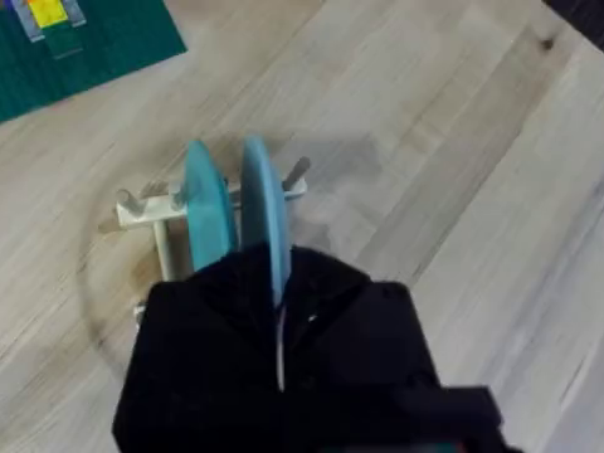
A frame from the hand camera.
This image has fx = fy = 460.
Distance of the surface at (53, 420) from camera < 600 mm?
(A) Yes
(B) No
(A)
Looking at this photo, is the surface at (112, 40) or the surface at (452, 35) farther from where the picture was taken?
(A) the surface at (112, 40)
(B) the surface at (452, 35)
(B)
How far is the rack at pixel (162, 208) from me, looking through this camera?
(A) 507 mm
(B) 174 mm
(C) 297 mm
(C)
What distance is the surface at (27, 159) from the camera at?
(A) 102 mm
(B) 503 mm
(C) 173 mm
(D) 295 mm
(D)
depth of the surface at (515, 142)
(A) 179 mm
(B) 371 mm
(B)
